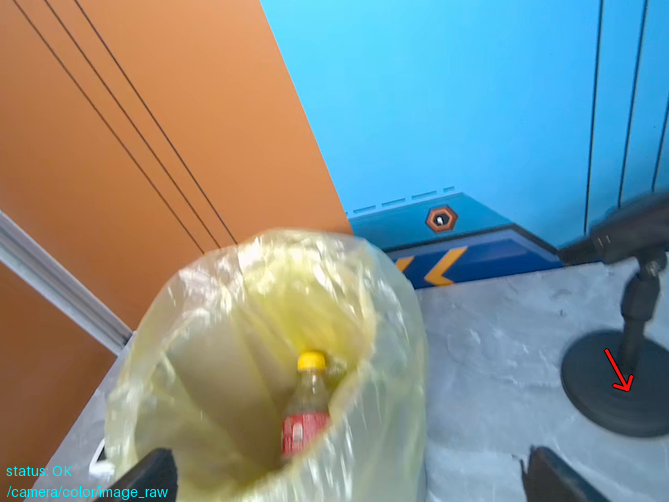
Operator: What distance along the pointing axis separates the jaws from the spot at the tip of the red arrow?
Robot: approximately 0.207 m
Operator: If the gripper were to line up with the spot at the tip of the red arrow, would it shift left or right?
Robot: right
